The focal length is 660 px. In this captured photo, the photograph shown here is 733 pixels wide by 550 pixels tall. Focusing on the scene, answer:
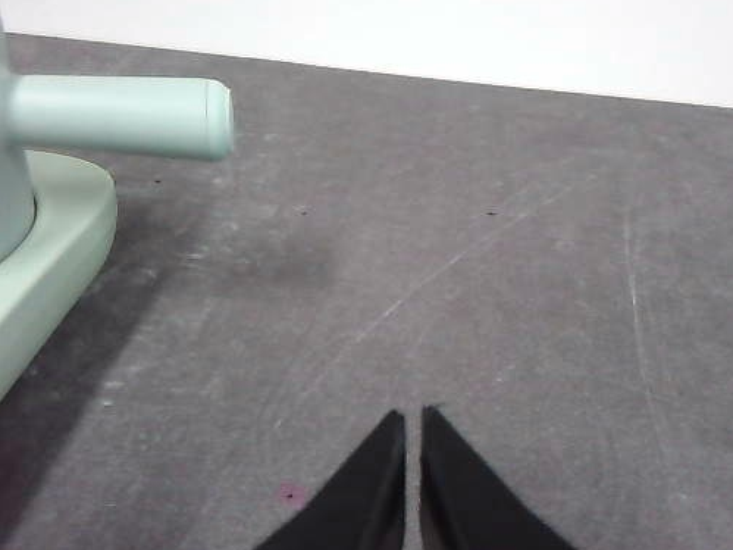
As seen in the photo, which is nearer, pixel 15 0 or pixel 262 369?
pixel 262 369

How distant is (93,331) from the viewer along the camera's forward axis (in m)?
0.32

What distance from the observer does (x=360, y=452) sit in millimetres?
103

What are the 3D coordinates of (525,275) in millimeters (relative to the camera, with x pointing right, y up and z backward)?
(95, 0, -393)

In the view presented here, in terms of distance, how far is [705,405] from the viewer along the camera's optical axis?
309mm

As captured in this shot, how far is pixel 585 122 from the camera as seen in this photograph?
62.6 cm

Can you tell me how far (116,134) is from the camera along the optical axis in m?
0.26

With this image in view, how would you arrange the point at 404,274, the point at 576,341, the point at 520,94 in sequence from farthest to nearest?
the point at 520,94
the point at 404,274
the point at 576,341

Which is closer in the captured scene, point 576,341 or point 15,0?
point 576,341

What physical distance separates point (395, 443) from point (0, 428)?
22.4 centimetres

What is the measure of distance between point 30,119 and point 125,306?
11.5 cm

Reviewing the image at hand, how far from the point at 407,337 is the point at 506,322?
57 mm

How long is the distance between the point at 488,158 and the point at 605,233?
0.13m

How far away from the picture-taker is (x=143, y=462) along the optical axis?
26.2 centimetres

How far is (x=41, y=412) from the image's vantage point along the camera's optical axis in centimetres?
27.9

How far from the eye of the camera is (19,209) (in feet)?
0.91

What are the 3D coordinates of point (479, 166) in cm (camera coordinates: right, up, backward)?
(9.0, 8.6, -51.9)

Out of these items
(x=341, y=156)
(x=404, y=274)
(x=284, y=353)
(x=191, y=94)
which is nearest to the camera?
(x=191, y=94)

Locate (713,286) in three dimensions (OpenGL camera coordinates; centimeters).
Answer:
(21.4, -0.7, -39.8)

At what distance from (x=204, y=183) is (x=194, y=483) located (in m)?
0.25

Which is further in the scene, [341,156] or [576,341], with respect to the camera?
[341,156]

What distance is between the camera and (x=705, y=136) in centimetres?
62.1

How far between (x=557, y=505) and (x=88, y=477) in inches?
7.00
